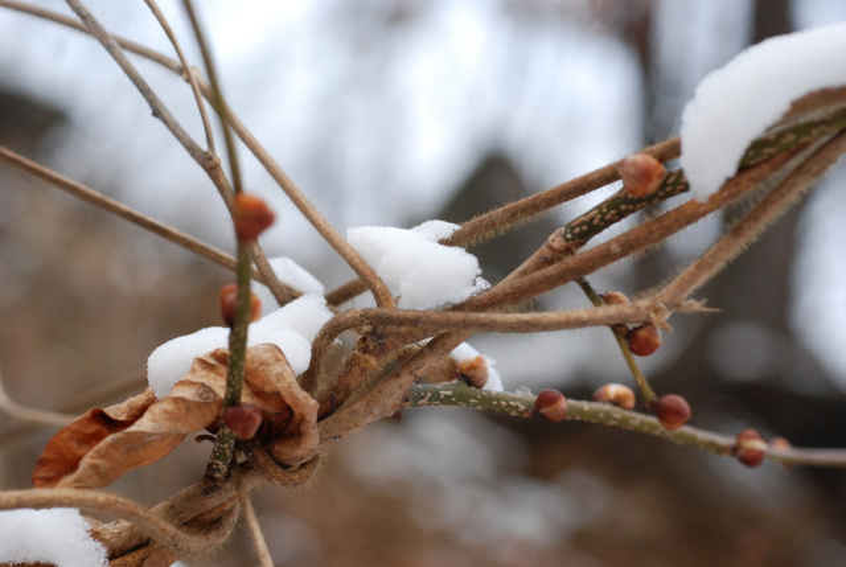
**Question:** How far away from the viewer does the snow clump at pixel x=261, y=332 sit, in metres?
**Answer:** 0.125

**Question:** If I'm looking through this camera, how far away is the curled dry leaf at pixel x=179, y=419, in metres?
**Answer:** 0.110

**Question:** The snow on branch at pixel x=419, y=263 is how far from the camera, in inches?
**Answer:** 4.9

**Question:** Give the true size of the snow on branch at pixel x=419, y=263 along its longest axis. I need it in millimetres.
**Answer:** 23

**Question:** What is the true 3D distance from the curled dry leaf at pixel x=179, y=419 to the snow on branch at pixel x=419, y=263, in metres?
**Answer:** 0.042

